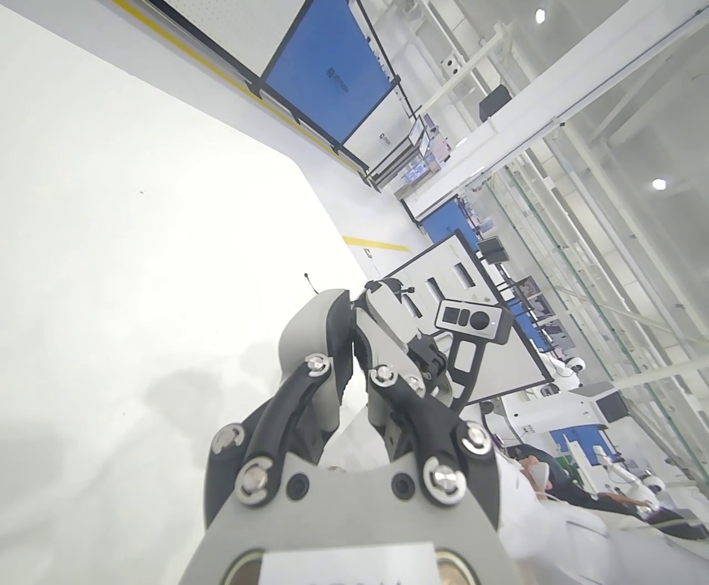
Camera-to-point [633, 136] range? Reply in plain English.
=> Point [633, 136] sits about 2.77m away.
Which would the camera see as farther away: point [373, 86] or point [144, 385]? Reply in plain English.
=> Point [373, 86] is further.
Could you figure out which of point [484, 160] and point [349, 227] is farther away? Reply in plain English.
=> My answer is point [484, 160].
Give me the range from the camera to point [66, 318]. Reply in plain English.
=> Around 0.18m.
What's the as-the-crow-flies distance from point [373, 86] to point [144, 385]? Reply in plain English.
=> roughly 3.25m
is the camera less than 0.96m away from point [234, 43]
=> no
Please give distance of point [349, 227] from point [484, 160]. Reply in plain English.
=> About 2.18m, straight-line.
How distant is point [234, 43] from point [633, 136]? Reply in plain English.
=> I get 4.25m.
